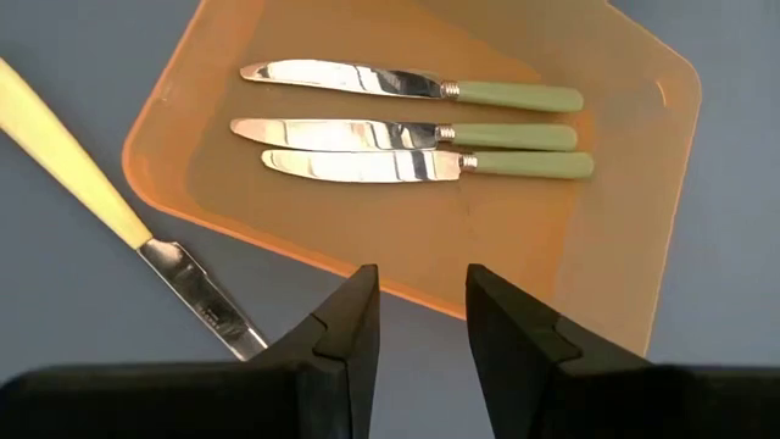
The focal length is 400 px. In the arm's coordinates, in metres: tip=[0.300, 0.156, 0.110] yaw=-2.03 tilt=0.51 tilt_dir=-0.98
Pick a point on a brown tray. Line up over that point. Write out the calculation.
Brown tray: pixel (402, 232)
Where the gripper would land: (349, 264)
Offset right in the picture ≈ 0.032 m
Offset up in the picture ≈ 0.019 m
Picture right, in the arm's axes = (cos(yaw), sin(yaw)) = (cos(-2.03), sin(-2.03)) = (-0.443, -0.896)
Picture up, in the arm's axes = (-sin(yaw), cos(yaw)) = (0.896, -0.443)
Move = offset right * picture right + offset up * picture up = 0.032 * (-0.443, -0.896) + 0.019 * (0.896, -0.443) = (0.003, -0.037) m
New position = tip + move = (0.300, 0.156) + (0.003, -0.037) = (0.303, 0.119) m
Distance to move = sqrt(0.003^2 + (-0.037)^2) = 0.037 m
Lined up before the move (within 0.02 m)? 0.037 >= 0.02, so no
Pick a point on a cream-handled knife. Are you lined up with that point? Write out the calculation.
Cream-handled knife: pixel (85, 159)
Where the gripper would land: (349, 264)
Offset right in the picture ≈ -0.127 m
Offset up in the picture ≈ 0.050 m
Picture right, in the arm's axes = (cos(yaw), sin(yaw)) = (cos(-2.03), sin(-2.03)) = (-0.443, -0.896)
Picture up, in the arm's axes = (-sin(yaw), cos(yaw)) = (0.896, -0.443)
Move = offset right * picture right + offset up * picture up = -0.127 * (-0.443, -0.896) + 0.050 * (0.896, -0.443) = (0.101, 0.092) m
New position = tip + move = (0.300, 0.156) + (0.101, 0.092) = (0.401, 0.248) m
Distance to move = sqrt(0.101^2 + 0.092^2) = 0.137 m
Lined up (within 0.02 m)? 0.137 >= 0.02, so no
